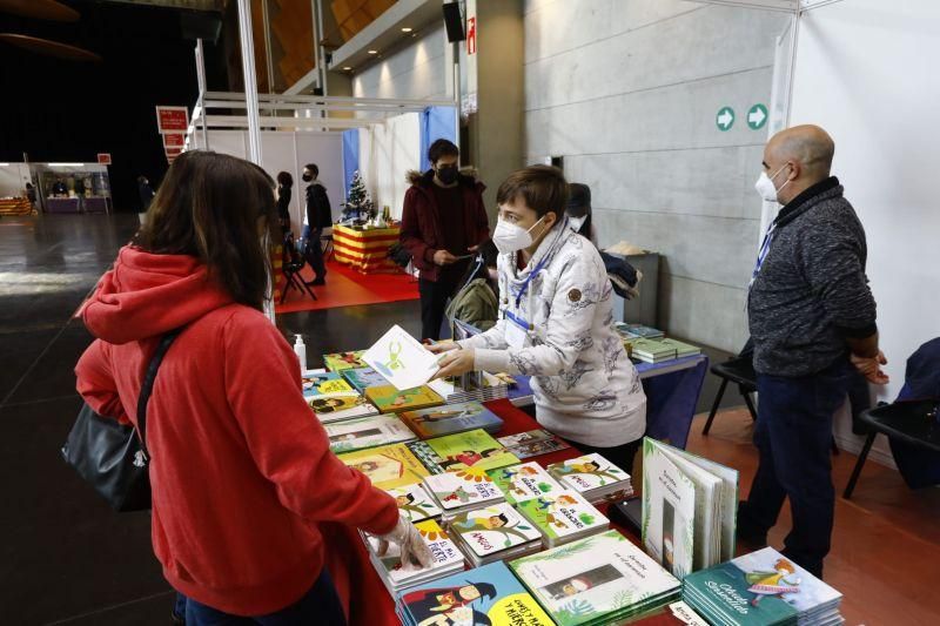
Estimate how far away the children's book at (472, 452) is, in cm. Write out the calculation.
Opposite edges: (425, 441), (519, 461)
True span ≈ 25.7 cm
Span in pixels = √((519 - 425)² + (461 - 441)²) = 96 px
Focal length ≈ 600 px
Depth = focal length · true span / span in pixels = 600 · 25.7 / 96 = 160.6 cm
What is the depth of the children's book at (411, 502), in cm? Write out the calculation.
Opposite edges: (386, 490), (441, 514)
True span ≈ 13.3 cm
Span in pixels = √((441 - 386)² + (514 - 490)²) = 60 px
Depth = focal length · true span / span in pixels = 600 · 13.3 / 60 = 133.0 cm
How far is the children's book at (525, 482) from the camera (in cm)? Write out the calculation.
Opposite edges: (487, 473), (564, 487)
True span ≈ 18.9 cm
Span in pixels = √((564 - 487)² + (487 - 473)²) = 78 px
Depth = focal length · true span / span in pixels = 600 · 18.9 / 78 = 145.4 cm
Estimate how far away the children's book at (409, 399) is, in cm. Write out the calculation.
Opposite edges: (366, 400), (442, 397)
True span ≈ 24.6 cm
Span in pixels = √((442 - 366)² + (400 - 397)²) = 76 px
Depth = focal length · true span / span in pixels = 600 · 24.6 / 76 = 194.2 cm
